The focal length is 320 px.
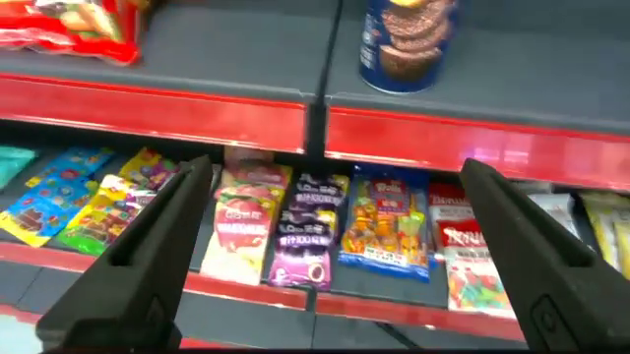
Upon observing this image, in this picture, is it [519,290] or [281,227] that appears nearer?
[519,290]

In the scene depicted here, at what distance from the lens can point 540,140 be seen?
9.18 inches

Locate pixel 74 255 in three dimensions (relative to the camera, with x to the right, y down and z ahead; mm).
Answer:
(-430, 127, 582)

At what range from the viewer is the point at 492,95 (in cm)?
24.8

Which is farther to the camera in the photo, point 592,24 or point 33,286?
point 33,286

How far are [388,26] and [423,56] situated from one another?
3.3 cm

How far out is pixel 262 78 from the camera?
0.262 metres

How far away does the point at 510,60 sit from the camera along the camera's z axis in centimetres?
28.4

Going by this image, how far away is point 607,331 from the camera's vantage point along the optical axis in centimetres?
6.5

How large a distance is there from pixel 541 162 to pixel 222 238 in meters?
0.512

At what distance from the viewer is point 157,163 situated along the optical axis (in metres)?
0.724

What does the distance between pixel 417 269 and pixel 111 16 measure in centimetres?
54.4

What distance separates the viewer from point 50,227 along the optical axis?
607 mm

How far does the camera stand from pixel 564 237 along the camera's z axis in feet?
0.278

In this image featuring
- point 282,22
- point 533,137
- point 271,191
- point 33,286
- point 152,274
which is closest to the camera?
point 152,274

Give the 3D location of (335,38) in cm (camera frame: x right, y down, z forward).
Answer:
(2.1, -14.0, 31.0)

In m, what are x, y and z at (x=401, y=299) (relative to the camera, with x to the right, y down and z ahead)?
(0.152, 0.198, 0.555)

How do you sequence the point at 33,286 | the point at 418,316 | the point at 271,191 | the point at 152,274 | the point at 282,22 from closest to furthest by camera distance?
1. the point at 152,274
2. the point at 282,22
3. the point at 418,316
4. the point at 271,191
5. the point at 33,286

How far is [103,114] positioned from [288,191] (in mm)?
431

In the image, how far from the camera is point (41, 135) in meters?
0.769

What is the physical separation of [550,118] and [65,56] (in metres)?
0.398

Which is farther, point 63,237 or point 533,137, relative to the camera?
point 63,237

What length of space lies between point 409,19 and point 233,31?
0.592ft
